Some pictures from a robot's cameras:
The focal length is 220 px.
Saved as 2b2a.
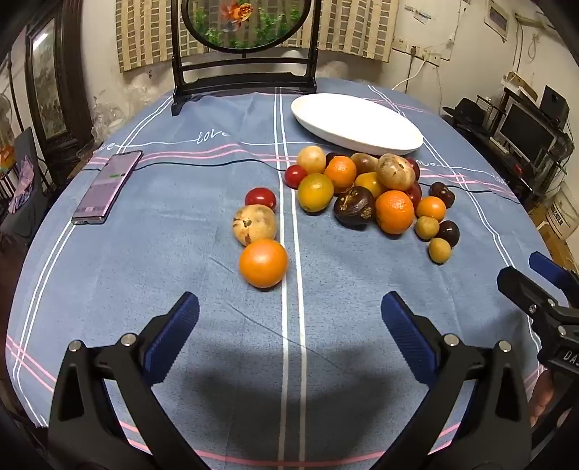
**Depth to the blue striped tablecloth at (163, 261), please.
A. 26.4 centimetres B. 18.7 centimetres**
B.

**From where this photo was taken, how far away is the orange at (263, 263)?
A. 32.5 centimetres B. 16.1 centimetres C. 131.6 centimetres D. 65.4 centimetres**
B.

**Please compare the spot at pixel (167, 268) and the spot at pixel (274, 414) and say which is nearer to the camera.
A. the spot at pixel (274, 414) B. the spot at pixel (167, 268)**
A.

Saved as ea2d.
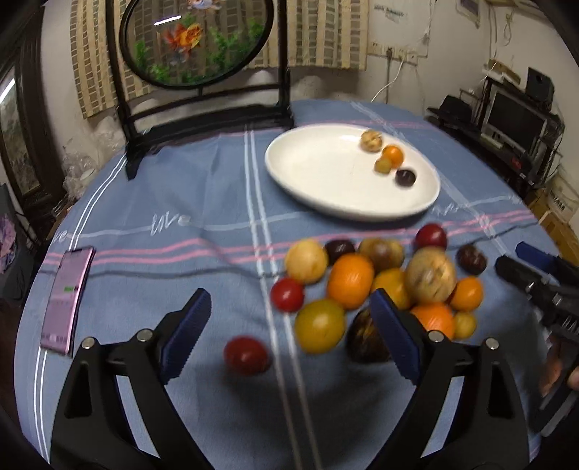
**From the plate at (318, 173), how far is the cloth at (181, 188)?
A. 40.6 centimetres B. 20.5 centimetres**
B.

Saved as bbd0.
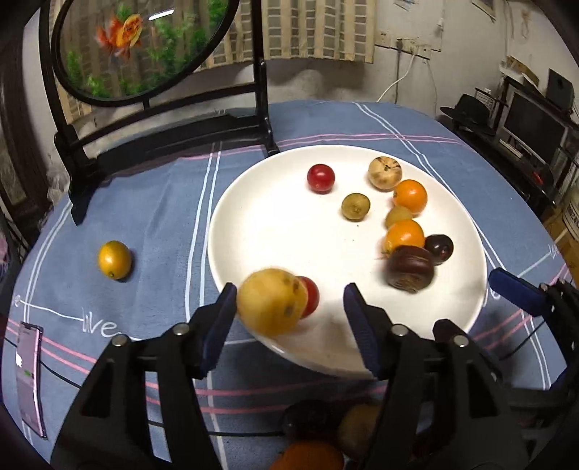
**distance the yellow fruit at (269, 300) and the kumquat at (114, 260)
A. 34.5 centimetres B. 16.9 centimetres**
B.

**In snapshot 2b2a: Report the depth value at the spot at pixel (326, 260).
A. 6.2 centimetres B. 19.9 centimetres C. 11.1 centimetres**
B.

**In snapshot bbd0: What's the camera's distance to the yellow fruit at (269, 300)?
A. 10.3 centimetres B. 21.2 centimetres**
A.

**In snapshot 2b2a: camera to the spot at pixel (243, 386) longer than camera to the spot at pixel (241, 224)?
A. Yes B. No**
B.

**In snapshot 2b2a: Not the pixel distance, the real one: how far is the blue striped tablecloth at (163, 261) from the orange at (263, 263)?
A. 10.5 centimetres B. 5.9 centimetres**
A.

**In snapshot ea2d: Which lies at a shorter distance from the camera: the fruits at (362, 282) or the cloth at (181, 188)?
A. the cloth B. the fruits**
B.

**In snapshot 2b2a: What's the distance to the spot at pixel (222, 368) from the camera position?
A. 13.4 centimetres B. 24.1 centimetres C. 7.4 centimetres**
A.

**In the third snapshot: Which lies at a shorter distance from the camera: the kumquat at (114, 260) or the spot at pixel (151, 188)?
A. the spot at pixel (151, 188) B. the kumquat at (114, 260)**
B.

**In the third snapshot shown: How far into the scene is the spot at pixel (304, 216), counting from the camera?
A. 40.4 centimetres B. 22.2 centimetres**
B.

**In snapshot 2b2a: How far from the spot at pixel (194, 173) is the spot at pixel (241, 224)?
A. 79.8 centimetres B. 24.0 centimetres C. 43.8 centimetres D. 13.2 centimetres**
D.

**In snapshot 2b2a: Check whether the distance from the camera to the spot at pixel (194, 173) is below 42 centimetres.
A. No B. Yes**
B.

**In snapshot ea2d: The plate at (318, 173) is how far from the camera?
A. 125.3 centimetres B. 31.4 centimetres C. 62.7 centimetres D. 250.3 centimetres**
B.

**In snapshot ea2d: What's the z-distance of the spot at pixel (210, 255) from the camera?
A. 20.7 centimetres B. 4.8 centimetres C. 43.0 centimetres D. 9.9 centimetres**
A.

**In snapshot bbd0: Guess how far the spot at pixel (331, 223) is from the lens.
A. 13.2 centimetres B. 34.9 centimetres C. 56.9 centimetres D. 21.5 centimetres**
D.

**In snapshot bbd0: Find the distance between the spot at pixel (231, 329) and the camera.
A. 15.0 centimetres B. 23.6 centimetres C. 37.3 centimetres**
A.

